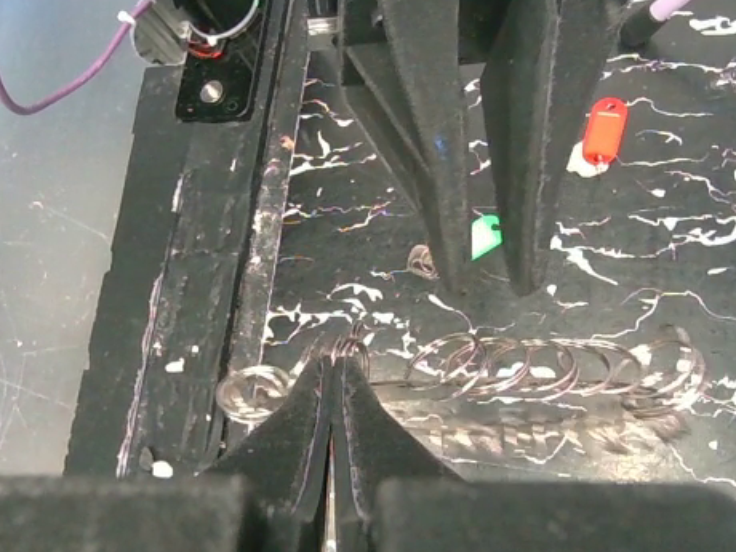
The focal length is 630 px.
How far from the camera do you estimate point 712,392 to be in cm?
36.7

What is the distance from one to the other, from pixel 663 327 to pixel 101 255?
42.2 centimetres

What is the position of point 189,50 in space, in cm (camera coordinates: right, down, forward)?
(-15.4, -19.4, 53.6)

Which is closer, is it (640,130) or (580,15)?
(580,15)

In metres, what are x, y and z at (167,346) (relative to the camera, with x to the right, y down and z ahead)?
(-0.154, 0.054, 0.474)

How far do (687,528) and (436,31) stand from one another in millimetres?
129

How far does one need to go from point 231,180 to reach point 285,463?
440 millimetres

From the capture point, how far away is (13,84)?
0.597 metres

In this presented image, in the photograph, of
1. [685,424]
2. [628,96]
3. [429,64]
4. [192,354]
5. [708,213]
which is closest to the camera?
[429,64]

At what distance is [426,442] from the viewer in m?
0.402

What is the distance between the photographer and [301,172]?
1.578 feet

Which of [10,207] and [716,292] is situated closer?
[716,292]

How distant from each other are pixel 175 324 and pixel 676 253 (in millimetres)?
352

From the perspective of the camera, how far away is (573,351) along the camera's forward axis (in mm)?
391

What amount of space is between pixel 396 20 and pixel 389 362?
305 millimetres

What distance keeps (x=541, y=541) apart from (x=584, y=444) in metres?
0.378

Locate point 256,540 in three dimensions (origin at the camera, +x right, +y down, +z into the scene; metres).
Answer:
(-0.007, 0.017, 0.039)

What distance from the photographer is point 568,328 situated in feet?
1.304

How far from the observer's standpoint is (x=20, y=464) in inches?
18.94

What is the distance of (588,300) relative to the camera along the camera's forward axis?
1.310 feet

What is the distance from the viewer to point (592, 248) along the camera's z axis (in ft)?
1.337

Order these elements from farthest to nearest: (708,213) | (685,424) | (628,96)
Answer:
1. (628,96)
2. (708,213)
3. (685,424)

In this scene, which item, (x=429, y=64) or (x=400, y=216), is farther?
(x=400, y=216)
